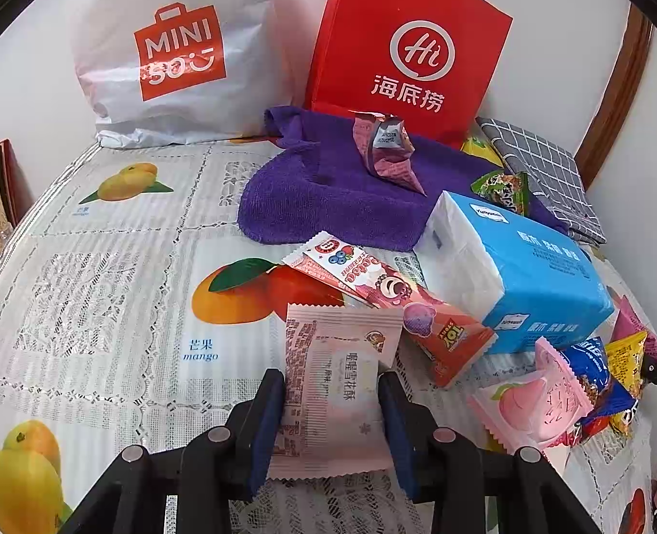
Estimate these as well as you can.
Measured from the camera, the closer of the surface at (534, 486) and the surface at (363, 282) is the surface at (534, 486).
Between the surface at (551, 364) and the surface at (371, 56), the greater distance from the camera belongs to the surface at (371, 56).
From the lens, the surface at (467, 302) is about 14.5 centimetres away.
